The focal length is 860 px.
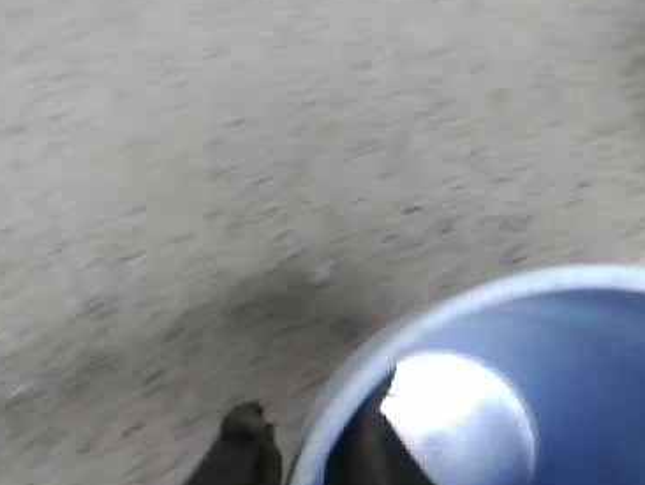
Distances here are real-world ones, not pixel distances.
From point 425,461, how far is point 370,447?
0.083m

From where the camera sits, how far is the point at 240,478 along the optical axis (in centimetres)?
9.8

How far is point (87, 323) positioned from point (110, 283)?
0.013 meters

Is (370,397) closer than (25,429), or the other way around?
(370,397)

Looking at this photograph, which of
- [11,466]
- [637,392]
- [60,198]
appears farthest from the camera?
[60,198]

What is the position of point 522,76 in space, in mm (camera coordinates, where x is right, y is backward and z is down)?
(65, -283, -53)

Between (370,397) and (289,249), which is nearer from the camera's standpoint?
(370,397)

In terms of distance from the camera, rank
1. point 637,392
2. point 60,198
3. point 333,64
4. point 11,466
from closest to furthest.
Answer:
point 637,392 < point 11,466 < point 60,198 < point 333,64

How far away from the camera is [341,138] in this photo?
0.886 ft

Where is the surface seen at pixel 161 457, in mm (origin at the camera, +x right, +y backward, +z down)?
(-44, -235, 59)

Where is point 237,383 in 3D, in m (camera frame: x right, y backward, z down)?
(-0.024, -0.244, 0.040)

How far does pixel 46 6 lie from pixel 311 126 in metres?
0.090

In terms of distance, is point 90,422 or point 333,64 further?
point 333,64

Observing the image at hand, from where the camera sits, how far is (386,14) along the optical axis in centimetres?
28.4

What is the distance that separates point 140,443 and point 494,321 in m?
0.117

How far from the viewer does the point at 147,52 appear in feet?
0.889

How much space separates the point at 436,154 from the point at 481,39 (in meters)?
0.044

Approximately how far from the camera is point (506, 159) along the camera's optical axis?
0.899ft

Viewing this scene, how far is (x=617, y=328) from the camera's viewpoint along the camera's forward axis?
0.145m

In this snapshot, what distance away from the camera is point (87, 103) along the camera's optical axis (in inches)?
10.39

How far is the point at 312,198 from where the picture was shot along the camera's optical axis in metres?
0.263

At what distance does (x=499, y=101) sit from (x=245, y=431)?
7.55 inches

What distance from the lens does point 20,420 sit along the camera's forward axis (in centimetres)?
23.6
